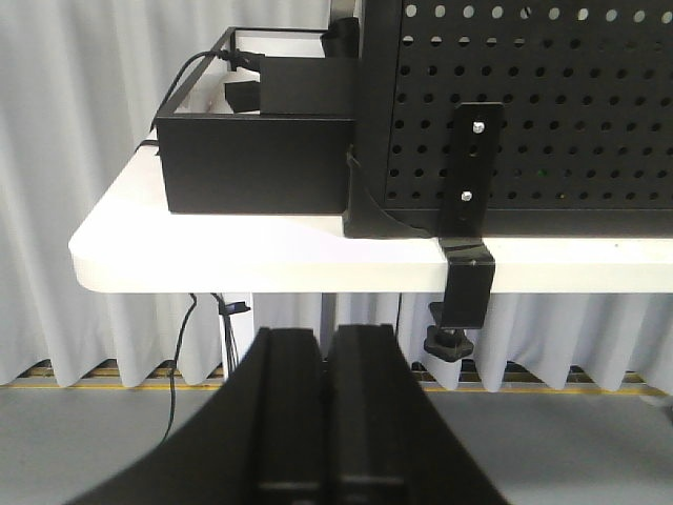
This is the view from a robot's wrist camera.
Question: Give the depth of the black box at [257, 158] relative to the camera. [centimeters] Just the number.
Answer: 35.9

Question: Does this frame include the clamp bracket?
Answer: yes

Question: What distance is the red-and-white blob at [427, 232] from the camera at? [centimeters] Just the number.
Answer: no red-and-white blob in this image

